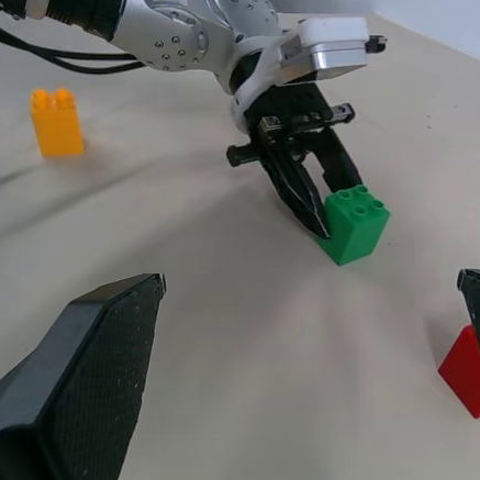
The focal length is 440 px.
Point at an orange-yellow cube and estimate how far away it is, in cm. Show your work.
Position in the image: (57, 121)
Edges: (49, 92), (63, 155)
Span in the image = sqrt((63 - 49)^2 + (155 - 92)^2) = 65 px
Physical span: about 4.6 cm
Distance = focal length * physical span / span in the image = 440 * 4.6 / 65 = 31.1 cm
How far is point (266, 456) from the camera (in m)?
0.19
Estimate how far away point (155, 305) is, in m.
0.10
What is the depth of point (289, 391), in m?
0.21
